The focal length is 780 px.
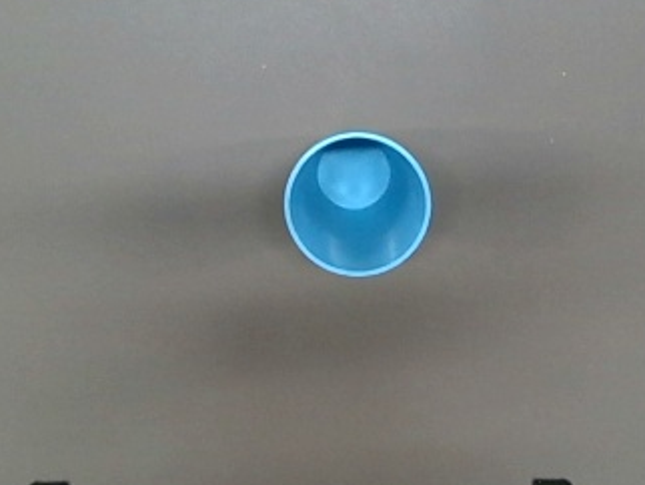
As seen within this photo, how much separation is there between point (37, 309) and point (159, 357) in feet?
0.294

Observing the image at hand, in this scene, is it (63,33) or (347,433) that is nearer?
(63,33)

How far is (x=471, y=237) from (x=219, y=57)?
0.206 m

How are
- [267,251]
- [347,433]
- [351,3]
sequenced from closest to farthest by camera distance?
[351,3]
[267,251]
[347,433]

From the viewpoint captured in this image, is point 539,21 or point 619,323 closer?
point 539,21

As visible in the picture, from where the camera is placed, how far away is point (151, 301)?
54.2 cm

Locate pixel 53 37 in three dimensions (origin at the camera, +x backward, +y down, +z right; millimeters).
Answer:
(-491, -130, -170)

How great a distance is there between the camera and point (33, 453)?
1.890 feet

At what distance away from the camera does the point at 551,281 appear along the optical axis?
535 millimetres

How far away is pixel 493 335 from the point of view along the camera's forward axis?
1.794 ft

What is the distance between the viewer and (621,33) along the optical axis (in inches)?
19.13

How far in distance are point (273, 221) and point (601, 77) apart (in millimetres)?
236

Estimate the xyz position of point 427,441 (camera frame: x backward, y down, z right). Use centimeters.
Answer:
(-57.1, 14.5, 7.7)

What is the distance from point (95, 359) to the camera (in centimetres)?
55.5

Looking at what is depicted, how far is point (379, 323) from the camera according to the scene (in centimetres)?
54.6

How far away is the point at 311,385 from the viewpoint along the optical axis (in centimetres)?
55.9

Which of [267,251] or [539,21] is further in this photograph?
[267,251]

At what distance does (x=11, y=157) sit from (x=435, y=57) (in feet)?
0.935

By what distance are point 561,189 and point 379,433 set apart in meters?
0.218

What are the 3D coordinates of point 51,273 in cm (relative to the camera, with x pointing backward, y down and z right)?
(-53.7, 2.1, -18.4)

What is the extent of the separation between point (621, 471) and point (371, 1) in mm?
388

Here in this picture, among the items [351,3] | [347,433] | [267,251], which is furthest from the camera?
[347,433]

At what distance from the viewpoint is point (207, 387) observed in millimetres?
560
